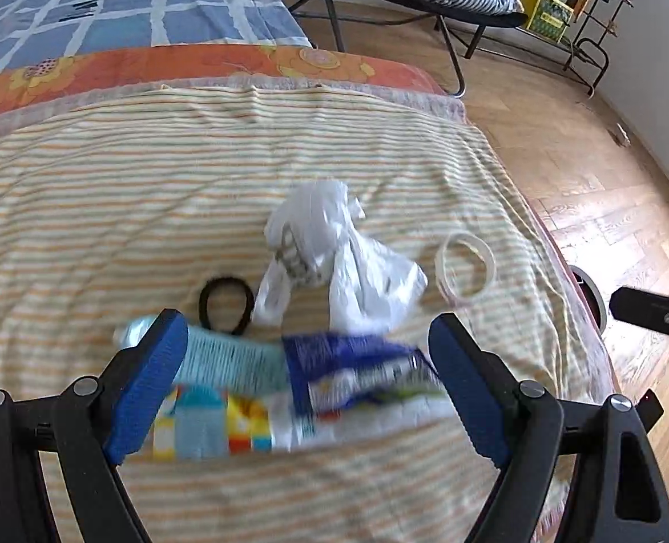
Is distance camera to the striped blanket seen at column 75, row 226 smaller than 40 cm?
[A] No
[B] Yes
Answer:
B
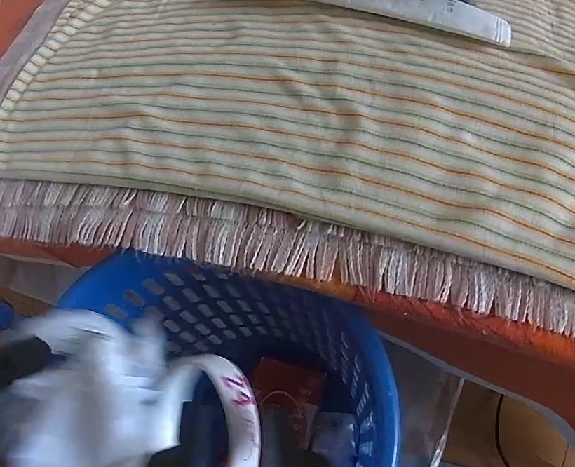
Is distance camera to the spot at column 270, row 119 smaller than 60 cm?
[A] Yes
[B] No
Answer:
A
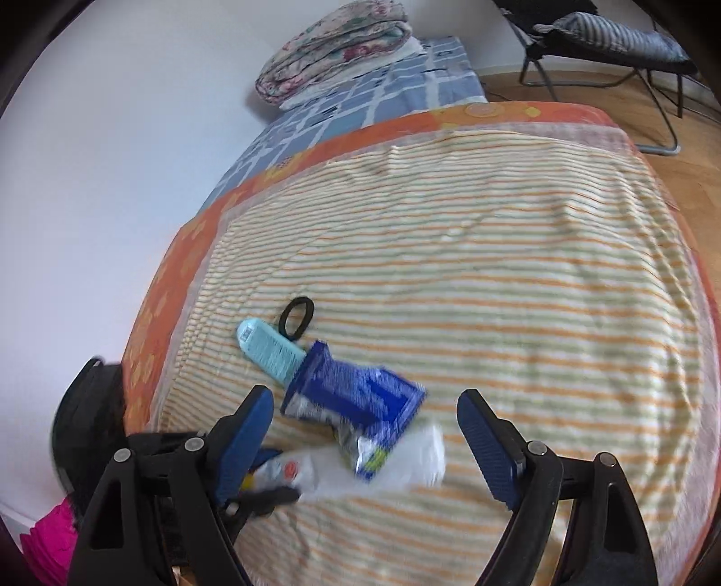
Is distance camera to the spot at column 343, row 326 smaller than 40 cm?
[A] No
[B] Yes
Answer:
B
